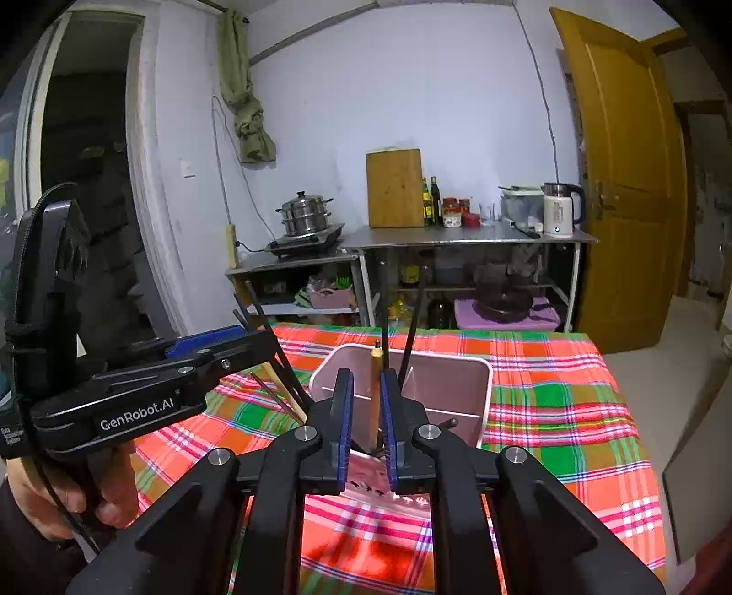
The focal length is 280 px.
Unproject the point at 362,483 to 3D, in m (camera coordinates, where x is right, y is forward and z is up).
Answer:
(-0.001, 0.229, -0.166)

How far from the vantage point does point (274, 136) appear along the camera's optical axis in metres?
1.47

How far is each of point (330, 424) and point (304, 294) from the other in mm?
1364

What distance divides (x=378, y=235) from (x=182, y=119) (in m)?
1.20

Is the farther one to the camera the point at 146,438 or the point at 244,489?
the point at 146,438

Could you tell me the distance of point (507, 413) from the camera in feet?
1.01

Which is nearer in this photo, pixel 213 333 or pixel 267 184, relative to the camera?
pixel 213 333

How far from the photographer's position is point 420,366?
24.8cm

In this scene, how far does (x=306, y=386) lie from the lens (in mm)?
428

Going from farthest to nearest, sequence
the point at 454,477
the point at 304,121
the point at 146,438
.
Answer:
1. the point at 304,121
2. the point at 146,438
3. the point at 454,477

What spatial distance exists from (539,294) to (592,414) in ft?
4.25

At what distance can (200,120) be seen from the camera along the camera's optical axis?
104.0 cm

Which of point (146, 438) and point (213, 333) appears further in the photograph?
point (146, 438)

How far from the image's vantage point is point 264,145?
1.44 meters

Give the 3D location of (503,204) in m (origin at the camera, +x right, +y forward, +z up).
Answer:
(0.764, 1.330, 0.560)

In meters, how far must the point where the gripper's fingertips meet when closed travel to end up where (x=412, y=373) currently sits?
0.13

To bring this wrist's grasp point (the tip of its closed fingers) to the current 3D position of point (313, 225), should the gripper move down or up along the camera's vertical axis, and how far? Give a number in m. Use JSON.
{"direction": "up", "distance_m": 0.447}

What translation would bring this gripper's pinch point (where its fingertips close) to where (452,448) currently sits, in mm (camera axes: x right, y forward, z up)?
(25, -55, -6)

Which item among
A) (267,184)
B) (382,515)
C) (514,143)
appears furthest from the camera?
(267,184)

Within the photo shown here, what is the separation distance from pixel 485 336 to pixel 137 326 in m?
3.09

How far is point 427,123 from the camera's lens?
1.28m

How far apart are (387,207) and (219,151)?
39.43 inches

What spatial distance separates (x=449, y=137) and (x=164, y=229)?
4.951 feet

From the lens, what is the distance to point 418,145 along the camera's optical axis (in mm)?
1344

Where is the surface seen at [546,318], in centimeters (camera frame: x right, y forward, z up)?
(87.1, 114.6, -5.4)

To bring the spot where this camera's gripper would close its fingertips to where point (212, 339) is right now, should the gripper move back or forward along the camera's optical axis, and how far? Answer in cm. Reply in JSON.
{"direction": "forward", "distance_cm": 3.8}

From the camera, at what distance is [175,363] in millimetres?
103
